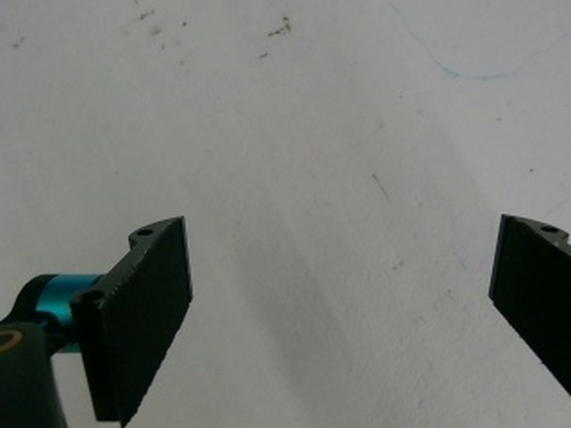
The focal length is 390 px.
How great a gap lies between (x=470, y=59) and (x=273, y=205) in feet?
0.433

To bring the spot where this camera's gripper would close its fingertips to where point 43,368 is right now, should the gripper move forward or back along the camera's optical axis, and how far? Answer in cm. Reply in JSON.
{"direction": "back", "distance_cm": 5.9}

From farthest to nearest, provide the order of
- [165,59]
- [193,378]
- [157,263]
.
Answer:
[165,59] > [193,378] > [157,263]

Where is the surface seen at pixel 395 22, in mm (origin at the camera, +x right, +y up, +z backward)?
(59, 103, -205)

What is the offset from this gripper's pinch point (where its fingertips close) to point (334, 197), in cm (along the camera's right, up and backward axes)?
(1.2, 1.7, -7.8)

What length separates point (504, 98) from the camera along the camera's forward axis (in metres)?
0.201

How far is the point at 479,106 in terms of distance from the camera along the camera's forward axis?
20.0cm

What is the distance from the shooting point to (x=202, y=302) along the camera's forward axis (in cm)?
18.1

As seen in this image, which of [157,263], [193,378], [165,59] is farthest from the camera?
[165,59]

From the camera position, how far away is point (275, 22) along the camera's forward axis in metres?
0.203

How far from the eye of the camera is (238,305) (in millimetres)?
181

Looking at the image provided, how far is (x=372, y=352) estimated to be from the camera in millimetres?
180

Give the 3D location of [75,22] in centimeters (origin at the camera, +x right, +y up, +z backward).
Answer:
(-10.7, 9.8, -20.0)

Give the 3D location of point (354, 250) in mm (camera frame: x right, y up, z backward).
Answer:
(33, -18, -187)

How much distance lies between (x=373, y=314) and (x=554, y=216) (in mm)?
107

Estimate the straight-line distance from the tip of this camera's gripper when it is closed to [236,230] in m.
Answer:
0.083

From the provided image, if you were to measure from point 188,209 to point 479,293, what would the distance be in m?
0.147

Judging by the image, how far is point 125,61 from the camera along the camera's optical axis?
0.197 metres

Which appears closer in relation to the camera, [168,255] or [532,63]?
[168,255]

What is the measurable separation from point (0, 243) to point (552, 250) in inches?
8.43

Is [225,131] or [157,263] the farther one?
[225,131]

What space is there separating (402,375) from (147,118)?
17.4cm

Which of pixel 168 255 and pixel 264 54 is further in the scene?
pixel 264 54

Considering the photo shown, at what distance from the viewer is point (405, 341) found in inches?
7.13

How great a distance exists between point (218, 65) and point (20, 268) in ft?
0.443

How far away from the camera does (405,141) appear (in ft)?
0.642

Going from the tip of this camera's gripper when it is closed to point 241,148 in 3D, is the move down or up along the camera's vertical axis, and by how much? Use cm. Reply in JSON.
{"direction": "up", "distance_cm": 4.1}
